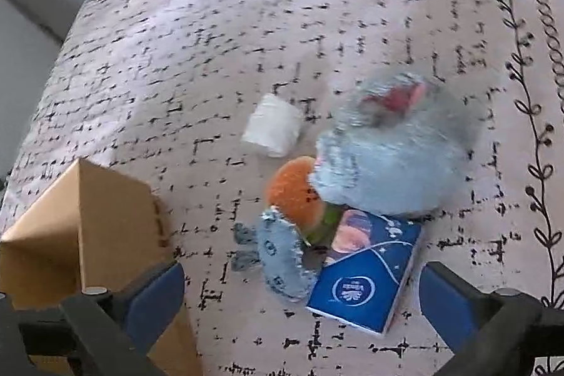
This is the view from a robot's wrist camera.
- pos of the blue tissue pack relative to cam, x right, y down, z forward, in cm
= [3.9, 6.3, 26.1]
